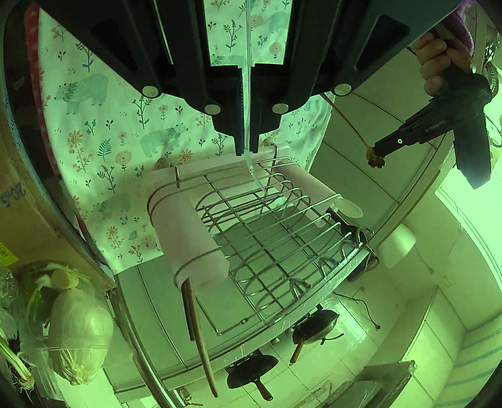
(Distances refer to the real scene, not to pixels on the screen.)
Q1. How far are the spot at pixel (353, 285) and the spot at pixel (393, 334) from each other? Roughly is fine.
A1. 25 inches.

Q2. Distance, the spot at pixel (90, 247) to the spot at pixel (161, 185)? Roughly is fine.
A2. 8 inches.

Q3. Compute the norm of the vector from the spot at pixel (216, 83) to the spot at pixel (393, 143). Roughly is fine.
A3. 9 inches.

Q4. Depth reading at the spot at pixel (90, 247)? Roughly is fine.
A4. 11 inches.

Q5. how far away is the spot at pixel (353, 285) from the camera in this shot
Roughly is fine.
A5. 58 inches.

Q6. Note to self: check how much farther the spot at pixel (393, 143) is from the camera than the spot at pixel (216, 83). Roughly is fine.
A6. 5 inches.

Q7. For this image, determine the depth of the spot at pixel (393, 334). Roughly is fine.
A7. 42 inches.

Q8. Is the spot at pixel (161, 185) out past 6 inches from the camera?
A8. Yes.

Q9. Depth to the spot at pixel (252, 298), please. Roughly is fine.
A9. 32 inches.

